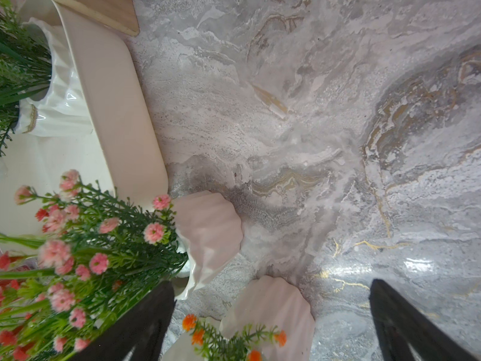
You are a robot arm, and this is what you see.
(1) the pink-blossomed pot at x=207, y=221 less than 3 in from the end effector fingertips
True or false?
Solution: False.
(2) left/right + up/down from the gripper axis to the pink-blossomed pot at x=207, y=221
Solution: Left: 2.4 in and down: 1.5 in.
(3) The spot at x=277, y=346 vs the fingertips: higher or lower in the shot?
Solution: Lower.
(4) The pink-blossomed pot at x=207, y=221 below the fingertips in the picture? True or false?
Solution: False.
